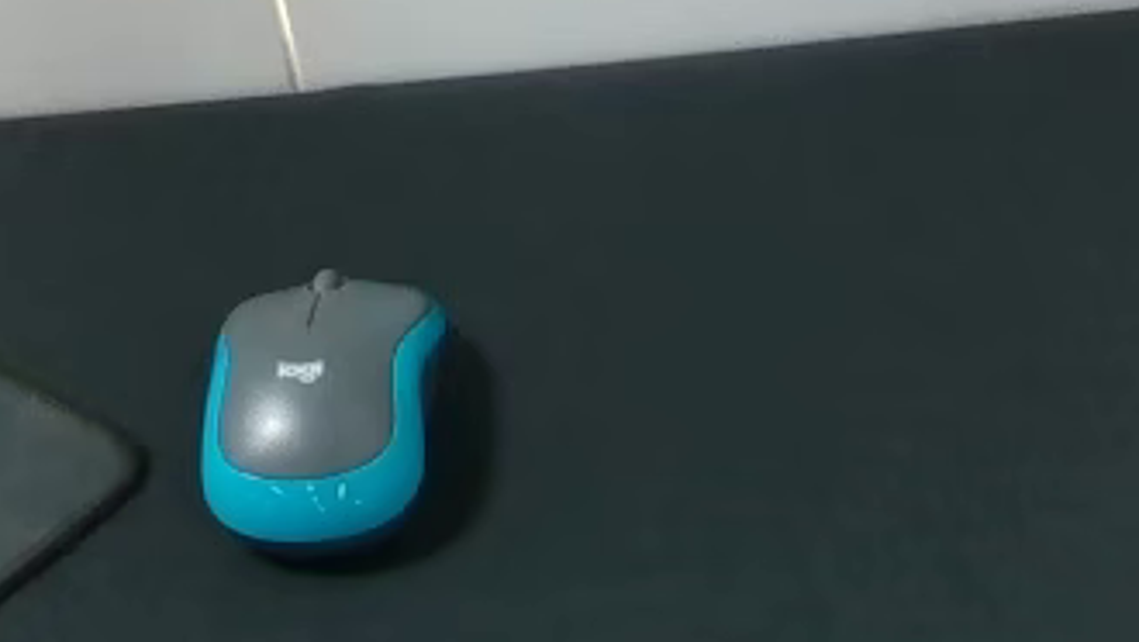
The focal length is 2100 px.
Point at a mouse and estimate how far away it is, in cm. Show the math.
Position in the image: (322, 367)
Opposite edges: (207, 394), (426, 428)
Size in pixels = sqrt((426 - 207)^2 + (428 - 394)^2) = 222 px
True size ≈ 5.5 cm
Depth = focal length * true size / size in pixels = 2100 * 5.5 / 222 = 52.0 cm
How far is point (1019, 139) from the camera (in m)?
0.60
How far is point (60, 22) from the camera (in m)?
0.63
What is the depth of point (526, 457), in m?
0.53
